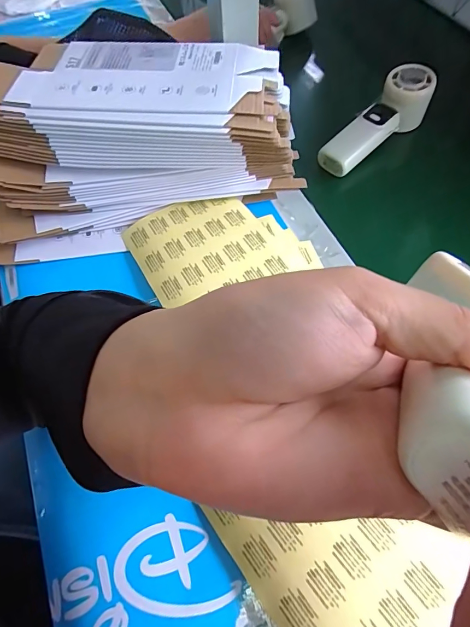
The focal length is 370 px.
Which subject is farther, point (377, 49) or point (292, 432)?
point (377, 49)

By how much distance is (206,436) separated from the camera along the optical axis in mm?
92

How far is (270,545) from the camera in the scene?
0.795 ft

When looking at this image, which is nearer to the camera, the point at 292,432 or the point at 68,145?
the point at 292,432

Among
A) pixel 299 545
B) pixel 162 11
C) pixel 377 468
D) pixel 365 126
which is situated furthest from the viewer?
pixel 162 11

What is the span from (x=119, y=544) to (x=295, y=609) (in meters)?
0.123

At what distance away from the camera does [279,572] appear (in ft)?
0.774

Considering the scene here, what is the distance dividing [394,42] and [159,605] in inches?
35.61

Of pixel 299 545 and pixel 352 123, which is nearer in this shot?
pixel 299 545

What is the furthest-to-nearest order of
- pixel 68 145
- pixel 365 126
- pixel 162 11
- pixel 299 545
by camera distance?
pixel 162 11
pixel 365 126
pixel 68 145
pixel 299 545

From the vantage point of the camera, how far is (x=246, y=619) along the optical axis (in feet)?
0.776

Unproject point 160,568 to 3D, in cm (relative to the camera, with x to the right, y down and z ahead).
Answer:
(-5.0, 17.3, 25.3)

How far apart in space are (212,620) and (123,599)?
6.0 centimetres

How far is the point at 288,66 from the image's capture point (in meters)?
0.659

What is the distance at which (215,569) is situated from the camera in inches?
9.91

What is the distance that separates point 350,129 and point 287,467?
46.0 cm

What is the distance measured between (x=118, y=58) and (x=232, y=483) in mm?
418

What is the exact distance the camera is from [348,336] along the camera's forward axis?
0.093 meters

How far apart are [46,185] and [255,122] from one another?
0.203 metres

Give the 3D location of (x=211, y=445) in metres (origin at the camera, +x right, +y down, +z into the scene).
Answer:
(-0.006, 0.032, 0.092)

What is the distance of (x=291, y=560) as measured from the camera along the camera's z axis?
23.6cm

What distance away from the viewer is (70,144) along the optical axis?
335mm

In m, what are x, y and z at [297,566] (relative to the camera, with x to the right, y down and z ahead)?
(0.039, 0.159, 0.235)
